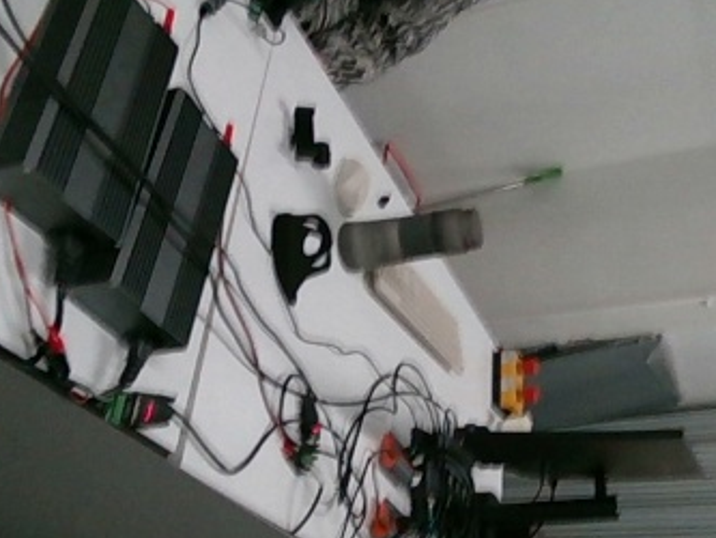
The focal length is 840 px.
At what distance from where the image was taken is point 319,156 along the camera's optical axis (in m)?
1.201

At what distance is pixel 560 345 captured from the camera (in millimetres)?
2726

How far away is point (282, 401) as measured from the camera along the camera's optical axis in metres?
1.057

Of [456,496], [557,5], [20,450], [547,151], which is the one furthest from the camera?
[547,151]

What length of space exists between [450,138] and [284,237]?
1.934 m

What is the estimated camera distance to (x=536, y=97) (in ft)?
8.930

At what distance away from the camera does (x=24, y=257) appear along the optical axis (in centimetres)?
70.0

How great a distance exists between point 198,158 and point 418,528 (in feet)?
2.547

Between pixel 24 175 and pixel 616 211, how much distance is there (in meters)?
2.488

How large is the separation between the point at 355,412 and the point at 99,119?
26.32 inches

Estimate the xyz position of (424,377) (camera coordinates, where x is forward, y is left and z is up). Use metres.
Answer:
(1.532, -0.124, -0.200)

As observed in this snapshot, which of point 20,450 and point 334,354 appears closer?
point 20,450

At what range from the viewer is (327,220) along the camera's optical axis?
1.256 meters

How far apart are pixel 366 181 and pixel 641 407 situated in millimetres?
2046

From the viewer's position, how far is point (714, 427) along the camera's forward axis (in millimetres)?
2841

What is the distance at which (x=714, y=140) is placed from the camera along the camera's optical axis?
2765mm

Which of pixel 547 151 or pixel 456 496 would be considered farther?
pixel 547 151

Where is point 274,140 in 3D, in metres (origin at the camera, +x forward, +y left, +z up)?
(1.129, 0.112, 0.172)

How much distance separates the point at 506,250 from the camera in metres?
2.960

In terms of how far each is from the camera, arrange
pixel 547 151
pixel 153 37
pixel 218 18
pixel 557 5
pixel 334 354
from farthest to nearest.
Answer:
1. pixel 547 151
2. pixel 557 5
3. pixel 334 354
4. pixel 218 18
5. pixel 153 37

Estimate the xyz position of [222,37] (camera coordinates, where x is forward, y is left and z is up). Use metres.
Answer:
(1.039, 0.166, 0.285)

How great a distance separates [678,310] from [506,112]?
857 millimetres

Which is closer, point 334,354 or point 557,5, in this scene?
point 334,354
